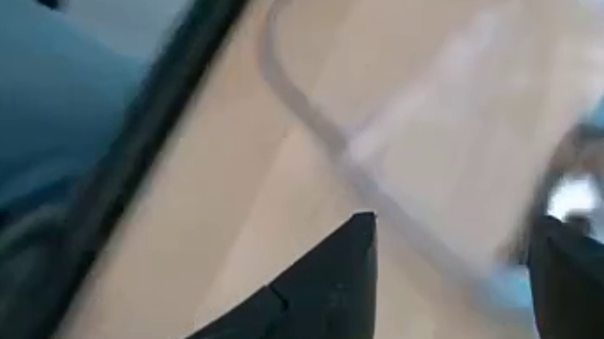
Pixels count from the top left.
[request] If I'm looking through this camera, how far away is the point at x=120, y=232?
A) 0.960 m
B) 0.270 m
C) 0.509 m
D) 1.809 m
[reply] B
[request] Camera distance of the point at x=359, y=283?
A) 0.083 m
B) 0.177 m
[reply] A
[request] depth of the point at x=195, y=152
A) 0.137 m
B) 0.280 m
C) 0.067 m
D) 0.033 m
[reply] B
[request] Along the viewing direction, how far away is the point at x=343, y=165?
A) 0.159 m
B) 0.095 m
C) 0.268 m
[reply] C
[request] distance between the point at x=347, y=117 and the point at x=262, y=165?
A) 0.069 m
B) 0.046 m
[reply] B
[request] Estimate the distance from the camera to the point at x=347, y=117.
A) 0.277 m
B) 0.157 m
C) 0.859 m
D) 0.488 m
[reply] A
[request] What's the distance from my viewpoint to the point at x=52, y=168?
A) 0.167 m
B) 0.098 m
C) 0.284 m
[reply] C
